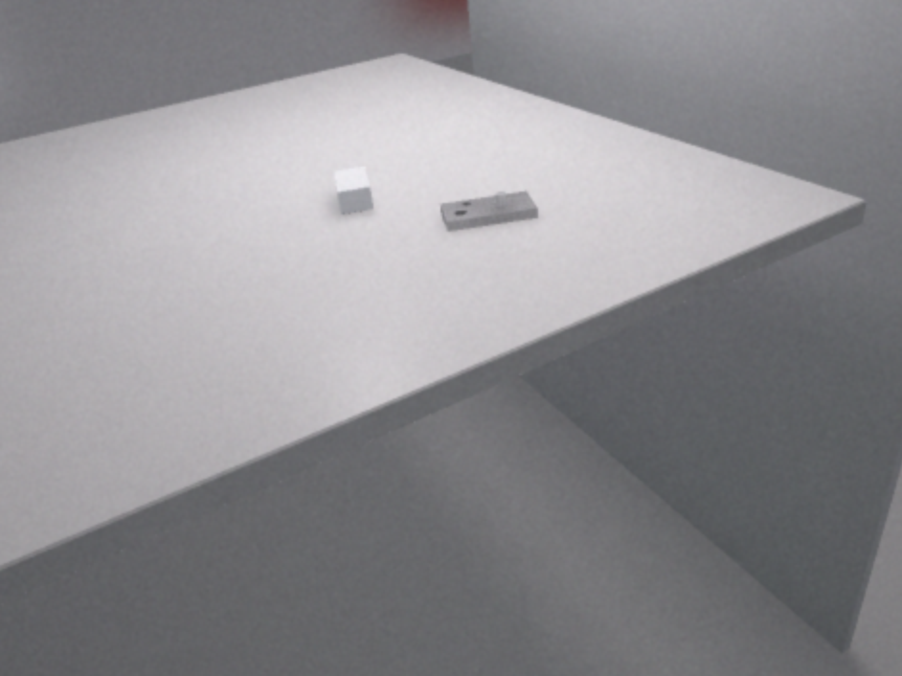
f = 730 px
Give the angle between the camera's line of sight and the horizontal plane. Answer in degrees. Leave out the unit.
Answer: 34
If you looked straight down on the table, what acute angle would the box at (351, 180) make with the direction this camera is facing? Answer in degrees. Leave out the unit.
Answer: 8
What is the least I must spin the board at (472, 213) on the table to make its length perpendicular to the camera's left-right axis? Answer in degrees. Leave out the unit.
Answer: 85
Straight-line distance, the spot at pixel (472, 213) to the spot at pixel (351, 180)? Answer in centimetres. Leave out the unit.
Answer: 17.2
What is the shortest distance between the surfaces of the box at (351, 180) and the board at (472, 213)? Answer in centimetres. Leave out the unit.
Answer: 8.8
